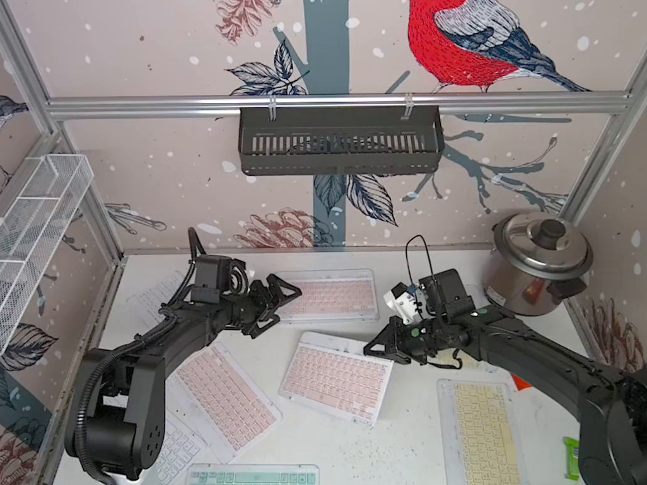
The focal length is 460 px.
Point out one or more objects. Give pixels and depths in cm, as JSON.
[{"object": "steel rice cooker", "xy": [535, 262], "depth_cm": 95.4}, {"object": "black hanging wire basket", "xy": [405, 144], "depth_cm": 95.2}]
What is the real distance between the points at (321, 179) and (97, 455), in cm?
80.7
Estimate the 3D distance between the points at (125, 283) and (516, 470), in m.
0.99
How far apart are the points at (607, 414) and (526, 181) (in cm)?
81.4
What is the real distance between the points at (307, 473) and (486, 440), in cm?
35.5
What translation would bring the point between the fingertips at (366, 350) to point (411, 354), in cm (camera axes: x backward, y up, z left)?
7.5, 0.4, -7.0
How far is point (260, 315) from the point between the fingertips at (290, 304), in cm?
10.6
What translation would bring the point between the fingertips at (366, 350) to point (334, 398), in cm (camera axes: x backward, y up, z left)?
-0.4, -9.1, 6.0
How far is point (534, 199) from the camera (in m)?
1.16
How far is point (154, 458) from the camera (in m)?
0.54
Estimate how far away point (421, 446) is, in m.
0.89
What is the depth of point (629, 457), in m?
0.47
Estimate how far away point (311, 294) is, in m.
1.12
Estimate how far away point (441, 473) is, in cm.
85.9
